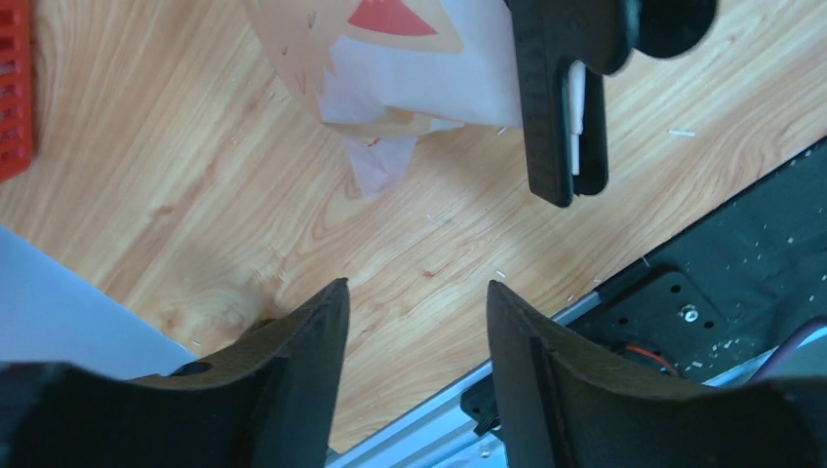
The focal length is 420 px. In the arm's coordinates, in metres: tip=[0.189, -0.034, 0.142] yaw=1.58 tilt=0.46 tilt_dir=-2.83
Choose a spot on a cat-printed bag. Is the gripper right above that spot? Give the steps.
Cat-printed bag: at (397, 67)
Going straight down, the gripper lands at: (448, 173)
Offset right in the picture: about -0.005 m
Offset up in the picture: about 0.073 m
Picture right, in the arm's axes = (cos(yaw), sin(yaw)) = (cos(1.58), sin(1.58)) = (-0.009, 1.000)
Picture up, in the arm's axes = (-sin(yaw), cos(yaw)) = (-1.000, -0.009)
Move = offset right * picture right + offset up * picture up = -0.005 * (-0.009, 1.000) + 0.073 * (-1.000, -0.009) = (-0.073, -0.006) m
New position = tip + move = (0.189, -0.034) + (-0.073, -0.006) = (0.116, -0.040) m
Distance to move = sqrt((-0.073)^2 + (-0.006)^2) = 0.073 m
Lined up (within 0.02 m)? 0.073 >= 0.02, so no
